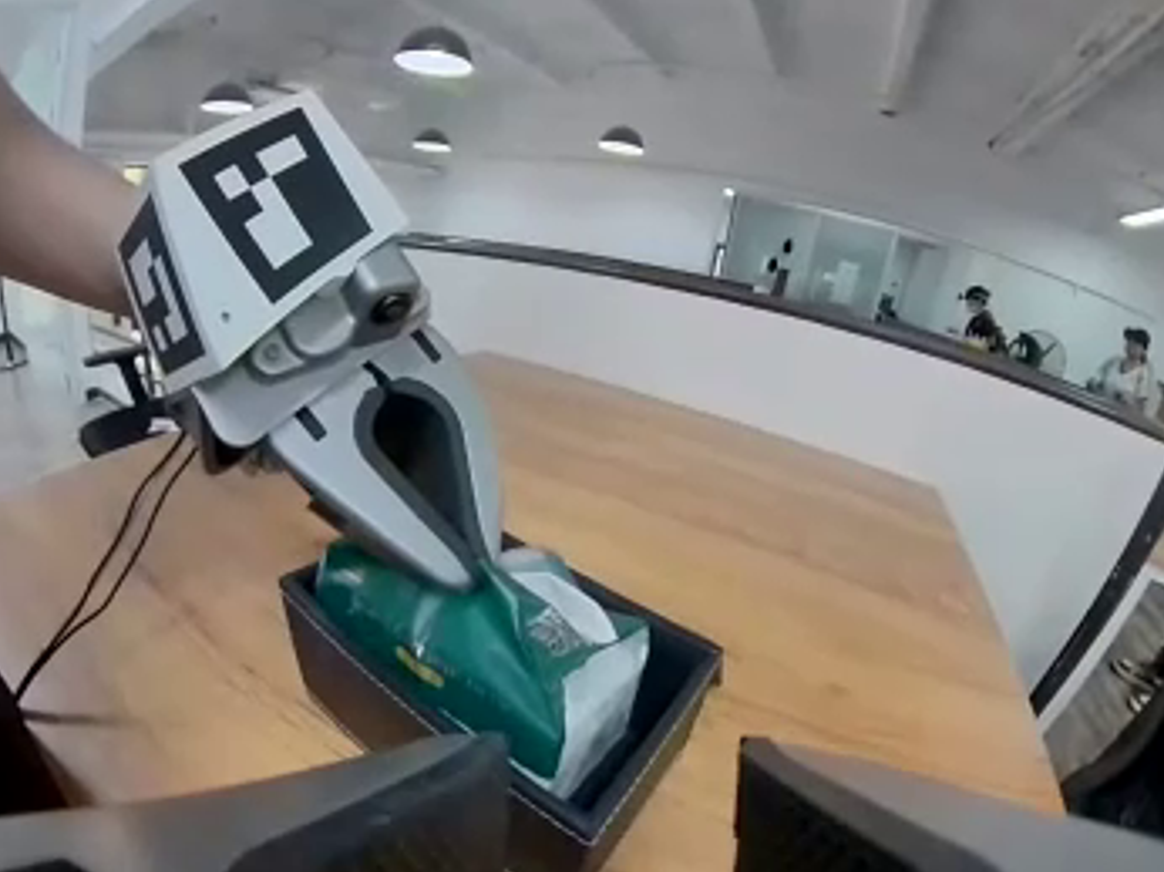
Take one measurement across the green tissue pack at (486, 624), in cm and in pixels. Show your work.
Actual size ≈ 8.8 cm
Opposite edges: (430, 718), (531, 551)
Size in the image = sqrt((531 - 430)^2 + (718 - 551)^2) = 195 px
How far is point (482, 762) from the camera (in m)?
0.087
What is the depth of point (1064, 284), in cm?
453.8
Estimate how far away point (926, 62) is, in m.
3.601
